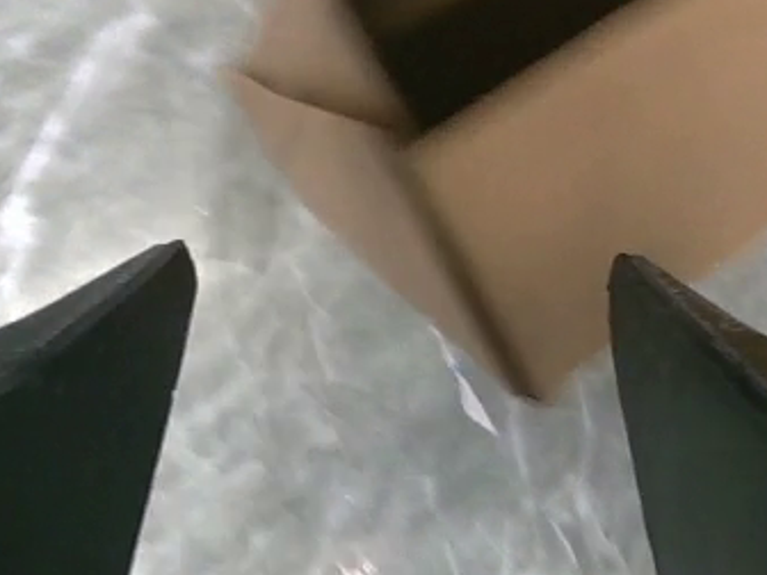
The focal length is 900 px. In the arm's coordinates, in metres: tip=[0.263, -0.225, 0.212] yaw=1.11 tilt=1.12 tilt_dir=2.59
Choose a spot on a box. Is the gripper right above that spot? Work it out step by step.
Box: pixel (485, 65)
Going straight down, the gripper lands at: (332, 324)
Gap right in the image ~ 0.058 m
Gap up in the image ~ 0.104 m
Image right, in the arm's axes = (cos(yaw), sin(yaw)) = (cos(1.11), sin(1.11)) = (0.445, 0.896)
Image up, in the arm's axes = (-sin(yaw), cos(yaw)) = (-0.896, 0.445)
Move = gap right * image right + gap up * image up = 0.058 * (0.445, 0.896) + 0.104 * (-0.896, 0.445) = (-0.067, 0.098) m
Target = tip + move = (0.263, -0.225) + (-0.067, 0.098) = (0.196, -0.127) m
Distance to move = sqrt((-0.067)**2 + 0.098**2) = 0.119 m
Lined up (within 0.02 m)? 0.119 >= 0.02, so no
